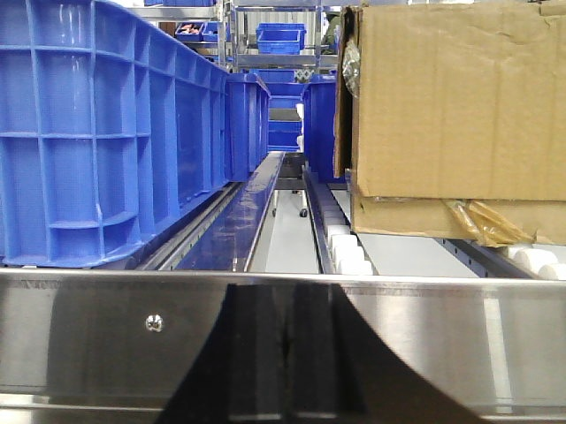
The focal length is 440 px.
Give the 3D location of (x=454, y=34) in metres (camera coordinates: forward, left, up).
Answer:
(0.355, -0.139, 0.132)

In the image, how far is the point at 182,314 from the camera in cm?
20.8

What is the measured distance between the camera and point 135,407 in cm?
22.0

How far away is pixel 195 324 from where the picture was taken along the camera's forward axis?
0.215m

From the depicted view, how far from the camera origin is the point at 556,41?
345 millimetres

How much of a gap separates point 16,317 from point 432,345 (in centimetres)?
20.7

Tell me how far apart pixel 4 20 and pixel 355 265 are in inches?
10.51

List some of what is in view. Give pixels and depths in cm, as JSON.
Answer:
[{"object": "cardboard box", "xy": [450, 106], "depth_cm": 36.2}, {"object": "steel bar", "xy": [106, 327], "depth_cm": 21.6}]

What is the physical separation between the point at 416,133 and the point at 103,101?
9.59 inches

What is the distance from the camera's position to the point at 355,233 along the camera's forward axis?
0.420 meters

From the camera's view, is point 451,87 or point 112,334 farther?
point 451,87

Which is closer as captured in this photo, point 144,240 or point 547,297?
point 547,297

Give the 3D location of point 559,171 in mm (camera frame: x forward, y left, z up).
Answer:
(360, -228, 22)

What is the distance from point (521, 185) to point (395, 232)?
10.9cm

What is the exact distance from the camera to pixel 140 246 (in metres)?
0.313

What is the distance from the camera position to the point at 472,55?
0.355 m

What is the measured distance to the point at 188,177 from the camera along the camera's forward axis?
47.8 cm
